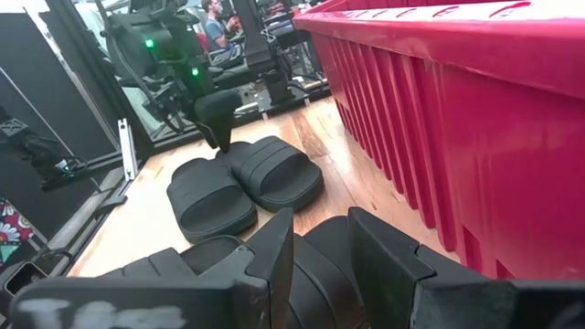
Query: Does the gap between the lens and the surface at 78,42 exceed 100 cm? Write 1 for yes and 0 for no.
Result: 0
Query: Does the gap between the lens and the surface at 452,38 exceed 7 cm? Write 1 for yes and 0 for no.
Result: 1
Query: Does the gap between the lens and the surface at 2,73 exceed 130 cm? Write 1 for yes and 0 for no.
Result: 1
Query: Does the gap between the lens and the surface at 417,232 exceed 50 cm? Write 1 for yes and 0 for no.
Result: 0
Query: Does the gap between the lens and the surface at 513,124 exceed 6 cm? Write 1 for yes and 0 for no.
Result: 1
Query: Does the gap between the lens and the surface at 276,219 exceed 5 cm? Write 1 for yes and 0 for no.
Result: 1
